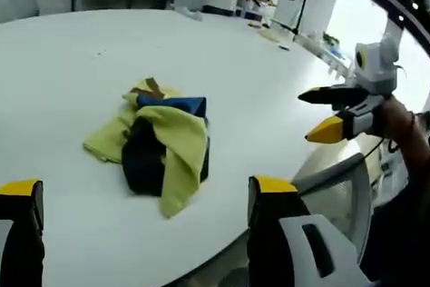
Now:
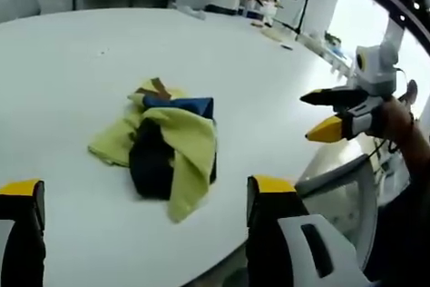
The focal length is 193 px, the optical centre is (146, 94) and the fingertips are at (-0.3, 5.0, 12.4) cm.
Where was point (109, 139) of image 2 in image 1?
[103, 137]
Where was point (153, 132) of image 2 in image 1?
[146, 130]
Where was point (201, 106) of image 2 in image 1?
[194, 105]
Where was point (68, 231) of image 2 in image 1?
[65, 228]
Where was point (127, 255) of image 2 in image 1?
[119, 251]
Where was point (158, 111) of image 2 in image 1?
[151, 109]
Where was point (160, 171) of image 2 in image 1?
[152, 168]
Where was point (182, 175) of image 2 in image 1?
[173, 172]
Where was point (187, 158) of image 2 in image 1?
[178, 155]
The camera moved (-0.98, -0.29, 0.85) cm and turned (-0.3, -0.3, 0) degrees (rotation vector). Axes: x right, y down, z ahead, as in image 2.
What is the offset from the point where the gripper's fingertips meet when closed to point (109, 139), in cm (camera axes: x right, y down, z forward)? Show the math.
In image 1: (103, 137)
Lens distortion: small
Corrected for the turn = (103, 137) rotated by (0.3, 0.3, 0) degrees = (104, 136)
Parallax in x = 104 - 109 = -5 px, too small to triangulate
Depth: about 31.2 cm
Right of the camera: about -6.2 cm
Down from the camera: about 7.6 cm
Offset = (right, down, depth) - fingertips = (-6.2, 7.6, 31.2) - (-0.3, 5.0, 12.4) = (-5.9, 2.6, 18.8) cm
Would the fingertips close on that exact spot? no
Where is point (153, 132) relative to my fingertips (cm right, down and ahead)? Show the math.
In image 1: (146, 130)
Lens distortion: small
Corrected for the turn = (146, 130) rotated by (0.3, 0.3, 0) degrees = (147, 129)
Parallax in x = 147 - 153 = -6 px, too small to triangulate
Depth: about 30.6 cm
Right of the camera = (x - centre x) * depth / focal length = (153 - 146) * 30.6 / 193 = 1.1 cm
Down from the camera = (y - centre y) * depth / focal length = (132 - 94) * 30.6 / 193 = 6.0 cm
Offset = (right, down, depth) - fingertips = (1.1, 6.0, 30.6) - (-0.3, 5.0, 12.4) = (1.4, 1.0, 18.2) cm
Would the fingertips close on that exact spot? no
